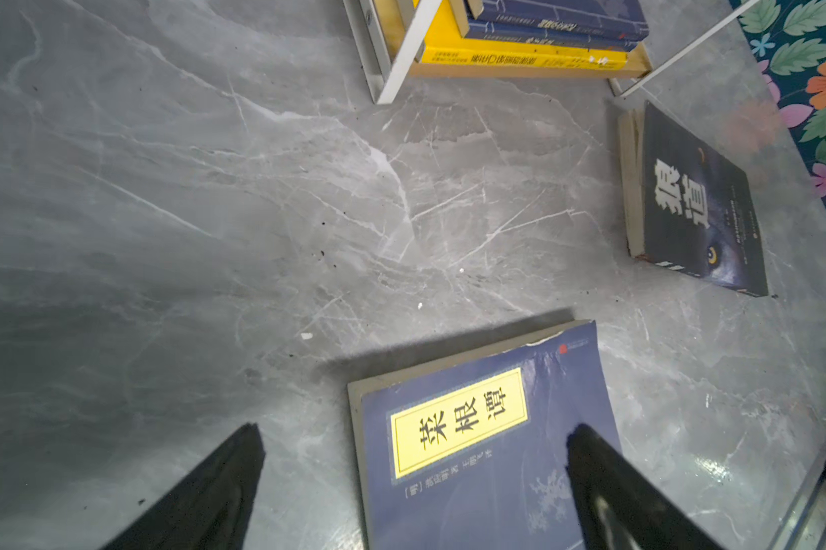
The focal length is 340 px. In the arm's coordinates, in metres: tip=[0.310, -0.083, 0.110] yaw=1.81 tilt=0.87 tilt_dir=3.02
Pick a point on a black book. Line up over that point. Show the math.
Black book: pixel (695, 203)
Going straight down, the gripper lands at: (359, 414)
Gap right in the picture ≈ 0.348 m
Gap up in the picture ≈ 0.173 m
Picture right, in the arm's axes = (cos(yaw), sin(yaw)) = (cos(1.81), sin(1.81)) = (-0.237, 0.972)
Picture up, in the arm's axes = (-sin(yaw), cos(yaw)) = (-0.972, -0.237)
Move = gap right × picture right + gap up × picture up = 0.348 × (-0.237, 0.972) + 0.173 × (-0.972, -0.237) = (-0.251, 0.297) m
New position = tip + move = (0.310, -0.083) + (-0.251, 0.297) = (0.059, 0.214) m
Distance to move = √((-0.251)² + 0.297²) = 0.389 m
Lined up already (within 0.02 m)? 0.389 ≥ 0.02, so no
